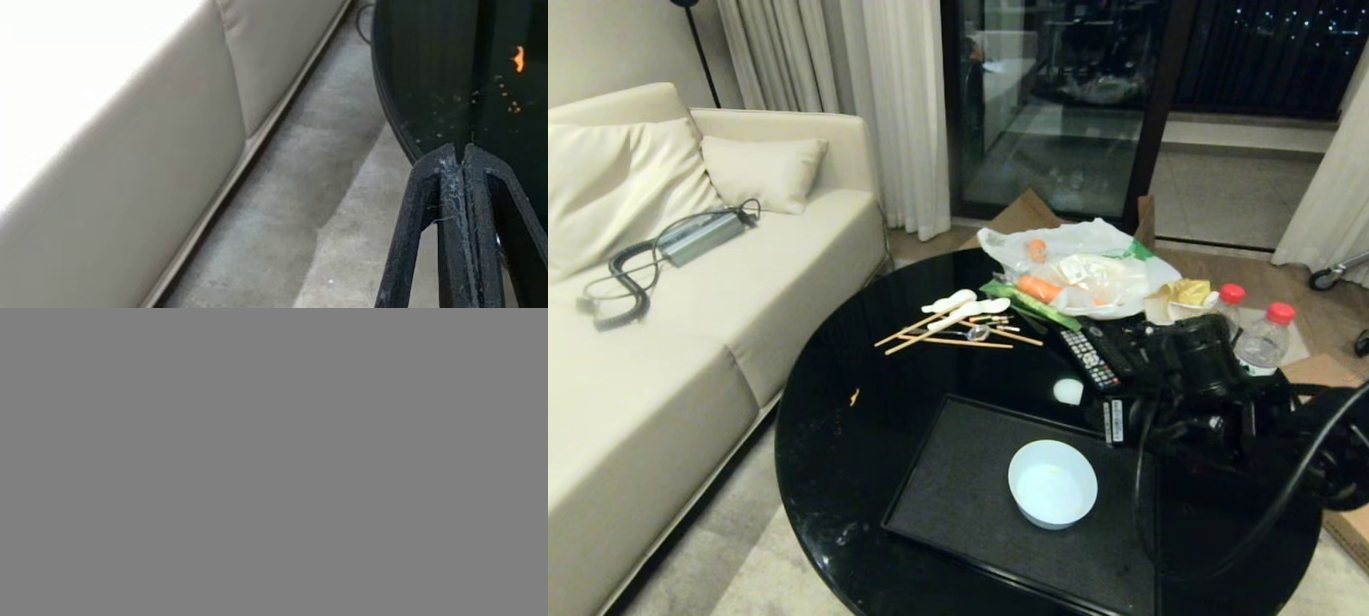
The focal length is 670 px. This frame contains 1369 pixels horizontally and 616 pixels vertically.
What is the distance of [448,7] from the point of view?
2.341ft

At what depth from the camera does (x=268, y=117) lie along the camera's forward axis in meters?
1.152

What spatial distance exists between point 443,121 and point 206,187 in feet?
1.575

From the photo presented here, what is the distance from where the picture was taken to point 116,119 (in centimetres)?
74.6

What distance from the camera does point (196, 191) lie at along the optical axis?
3.101 feet

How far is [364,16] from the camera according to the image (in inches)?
60.54

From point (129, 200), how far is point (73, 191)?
0.102m

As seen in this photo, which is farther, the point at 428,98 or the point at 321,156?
the point at 321,156

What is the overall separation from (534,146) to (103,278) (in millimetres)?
491

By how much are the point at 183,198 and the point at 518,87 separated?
486 mm

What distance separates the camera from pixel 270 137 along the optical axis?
1285 mm

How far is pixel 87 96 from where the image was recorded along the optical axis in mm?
731

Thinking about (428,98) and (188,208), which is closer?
(428,98)

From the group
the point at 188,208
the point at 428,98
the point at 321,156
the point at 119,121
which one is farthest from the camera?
the point at 321,156

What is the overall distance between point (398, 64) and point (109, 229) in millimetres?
362

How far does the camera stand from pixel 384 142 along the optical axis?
122.1 cm

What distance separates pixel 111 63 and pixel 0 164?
0.171m

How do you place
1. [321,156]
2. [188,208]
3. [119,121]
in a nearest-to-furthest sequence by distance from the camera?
[119,121], [188,208], [321,156]

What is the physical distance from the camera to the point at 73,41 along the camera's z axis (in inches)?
31.76

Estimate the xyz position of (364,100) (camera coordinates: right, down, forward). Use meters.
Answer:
(0.181, -0.104, 1.322)

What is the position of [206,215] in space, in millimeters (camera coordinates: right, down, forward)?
(-94, 90, 993)

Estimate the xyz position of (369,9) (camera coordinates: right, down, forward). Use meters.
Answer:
(0.222, -0.333, 1.559)
